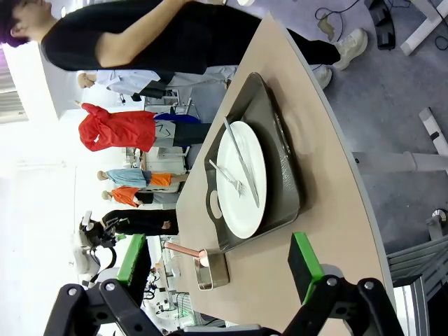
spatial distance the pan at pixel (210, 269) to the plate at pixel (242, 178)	287 mm
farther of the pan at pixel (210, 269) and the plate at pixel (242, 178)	The pan
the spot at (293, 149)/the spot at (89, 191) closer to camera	The spot at (293, 149)
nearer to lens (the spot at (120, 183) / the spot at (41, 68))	The spot at (41, 68)
